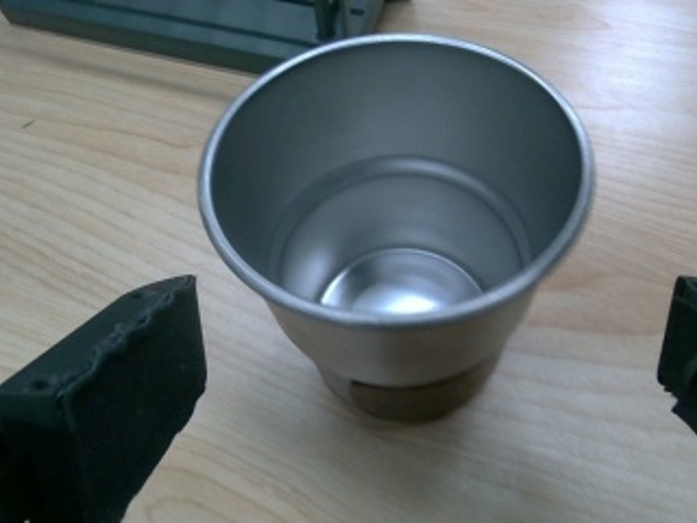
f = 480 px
Input: From this vantage point, how far off is the surface at x=541, y=144 in centimetres?
Output: 10.8cm
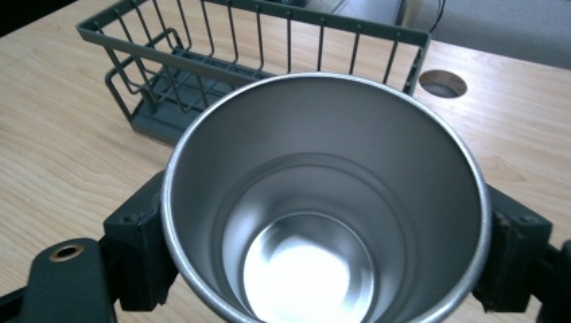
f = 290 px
Input: From this vantage point, how far off is the surface at x=368, y=66 in centimetres?
Output: 34.1cm
